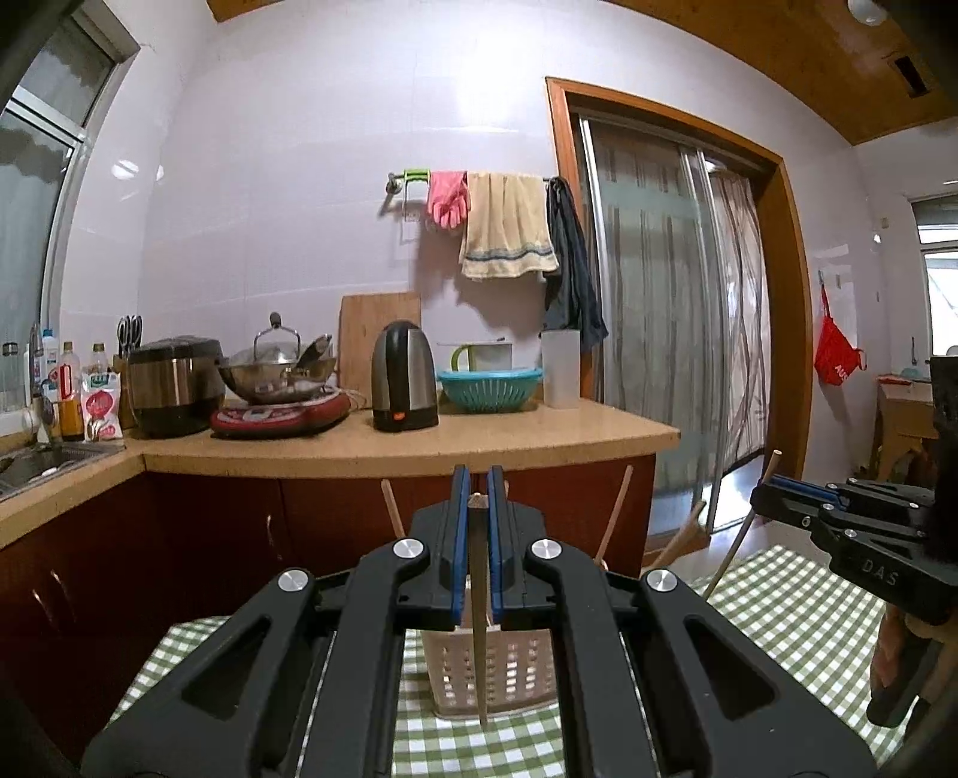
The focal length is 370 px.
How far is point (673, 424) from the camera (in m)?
1.574
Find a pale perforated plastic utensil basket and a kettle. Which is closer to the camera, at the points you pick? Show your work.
Pale perforated plastic utensil basket: pixel (496, 676), depth ≈ 25.2 cm
Kettle: pixel (404, 383), depth ≈ 74.3 cm
Compare the depths: 25.2 < 74.3
Answer: pale perforated plastic utensil basket
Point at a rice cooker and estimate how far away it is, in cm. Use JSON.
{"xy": [170, 383], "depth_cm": 64.6}
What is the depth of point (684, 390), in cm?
156.6
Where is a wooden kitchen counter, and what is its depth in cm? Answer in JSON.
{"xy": [418, 446], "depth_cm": 63.9}
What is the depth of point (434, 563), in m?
0.076
